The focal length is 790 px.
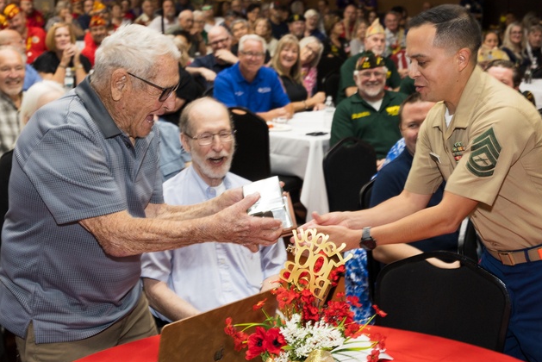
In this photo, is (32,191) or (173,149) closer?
(32,191)

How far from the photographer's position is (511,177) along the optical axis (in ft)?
8.32

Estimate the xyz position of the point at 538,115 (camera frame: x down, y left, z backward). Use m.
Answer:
(-0.21, -0.86, -2.51)

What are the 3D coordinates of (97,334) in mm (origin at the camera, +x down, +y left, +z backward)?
(471, 528, -2478)

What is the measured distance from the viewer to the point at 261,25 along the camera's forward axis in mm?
10653

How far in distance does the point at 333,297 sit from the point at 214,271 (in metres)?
1.12

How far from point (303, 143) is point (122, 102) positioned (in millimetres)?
3779

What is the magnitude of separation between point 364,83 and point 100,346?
3.63m

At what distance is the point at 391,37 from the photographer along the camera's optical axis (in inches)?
506

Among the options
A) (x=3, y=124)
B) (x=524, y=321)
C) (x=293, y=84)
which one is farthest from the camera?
(x=293, y=84)

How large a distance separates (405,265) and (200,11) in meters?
9.25

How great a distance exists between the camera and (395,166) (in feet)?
10.8

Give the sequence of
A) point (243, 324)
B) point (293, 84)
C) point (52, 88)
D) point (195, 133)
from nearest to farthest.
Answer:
1. point (243, 324)
2. point (195, 133)
3. point (52, 88)
4. point (293, 84)

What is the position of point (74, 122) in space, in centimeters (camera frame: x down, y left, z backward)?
(-16, 53, -220)

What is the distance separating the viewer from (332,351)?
1.76 metres

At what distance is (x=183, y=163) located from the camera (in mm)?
4939

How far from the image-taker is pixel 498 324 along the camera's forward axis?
255 cm

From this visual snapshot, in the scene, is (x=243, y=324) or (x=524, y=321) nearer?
(x=243, y=324)

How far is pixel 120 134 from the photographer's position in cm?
233

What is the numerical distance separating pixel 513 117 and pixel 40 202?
144 cm

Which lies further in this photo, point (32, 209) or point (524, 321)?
point (524, 321)

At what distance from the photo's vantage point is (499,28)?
14817 millimetres

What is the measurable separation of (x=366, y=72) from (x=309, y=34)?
788 centimetres
